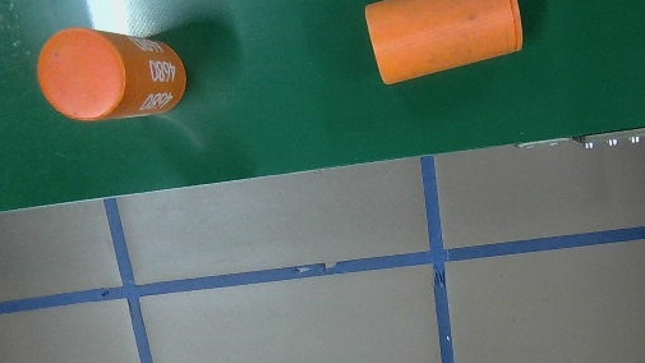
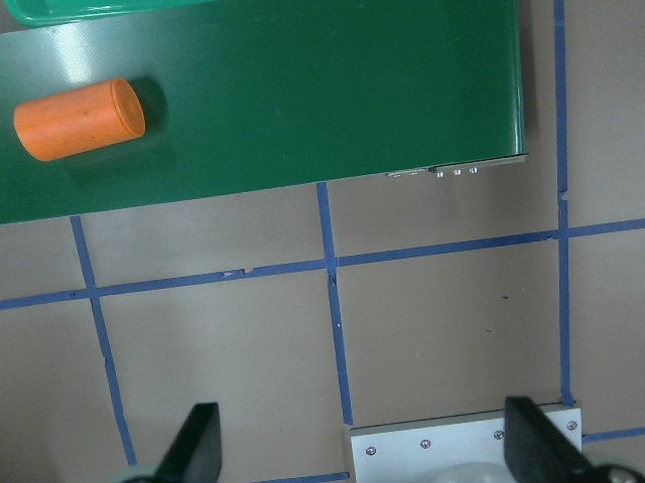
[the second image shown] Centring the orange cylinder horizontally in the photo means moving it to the right.
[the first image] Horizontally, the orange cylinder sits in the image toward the left.
